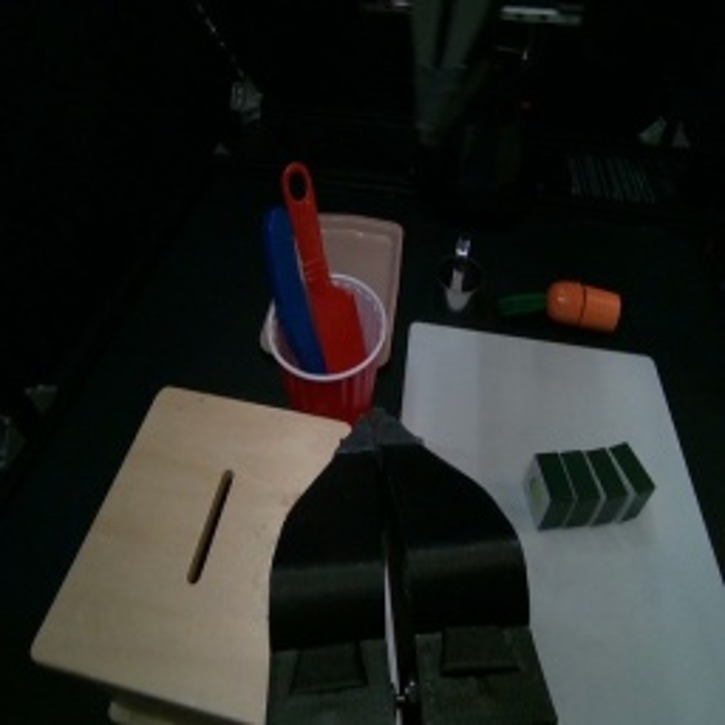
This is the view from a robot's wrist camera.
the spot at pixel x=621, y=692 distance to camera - 297 mm
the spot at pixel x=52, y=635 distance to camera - 229 mm
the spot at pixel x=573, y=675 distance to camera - 302 mm
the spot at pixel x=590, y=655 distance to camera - 309 mm
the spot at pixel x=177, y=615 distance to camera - 234 mm
